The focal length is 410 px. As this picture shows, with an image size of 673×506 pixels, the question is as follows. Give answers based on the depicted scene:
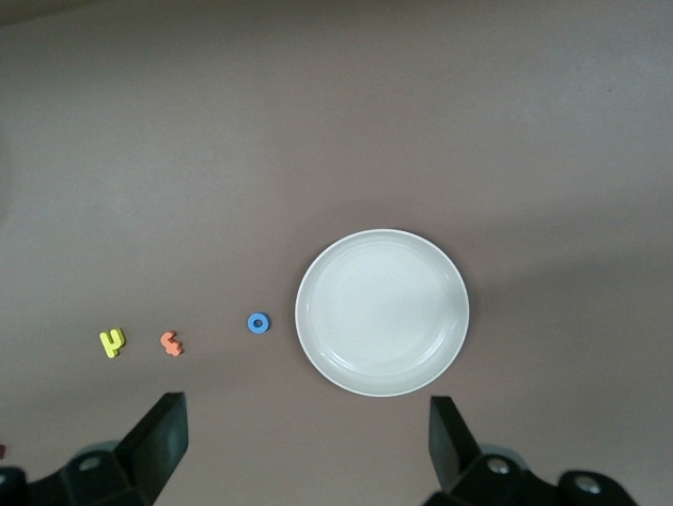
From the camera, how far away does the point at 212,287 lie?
50.0 centimetres

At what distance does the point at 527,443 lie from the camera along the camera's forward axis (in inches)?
20.04

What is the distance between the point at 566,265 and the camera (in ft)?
1.56

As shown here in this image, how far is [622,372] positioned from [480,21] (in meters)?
0.44

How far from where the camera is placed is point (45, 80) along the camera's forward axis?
473 mm

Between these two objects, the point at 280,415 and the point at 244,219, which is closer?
the point at 244,219

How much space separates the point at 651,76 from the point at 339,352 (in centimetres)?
46.3

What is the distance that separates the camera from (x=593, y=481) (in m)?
0.09

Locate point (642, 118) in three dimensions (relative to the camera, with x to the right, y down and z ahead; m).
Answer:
(0.336, -0.148, 0.448)

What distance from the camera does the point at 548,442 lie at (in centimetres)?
50.7

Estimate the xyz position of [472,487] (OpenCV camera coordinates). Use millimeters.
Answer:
(32, 55, 96)

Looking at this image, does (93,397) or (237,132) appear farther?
(93,397)

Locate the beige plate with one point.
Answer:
(380, 311)

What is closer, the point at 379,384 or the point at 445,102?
the point at 445,102

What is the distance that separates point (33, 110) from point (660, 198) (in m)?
0.73

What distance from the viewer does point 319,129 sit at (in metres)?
0.47

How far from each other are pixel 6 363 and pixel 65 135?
302mm

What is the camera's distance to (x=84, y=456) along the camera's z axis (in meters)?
0.11
